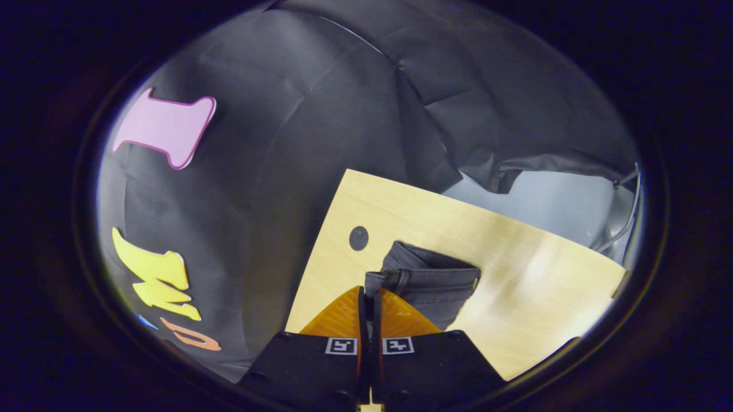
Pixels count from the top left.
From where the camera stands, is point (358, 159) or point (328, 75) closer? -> point (328, 75)
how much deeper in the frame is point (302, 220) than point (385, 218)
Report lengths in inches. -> 4.8
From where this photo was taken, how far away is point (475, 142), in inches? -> 28.0
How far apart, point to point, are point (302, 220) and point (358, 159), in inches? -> 10.2
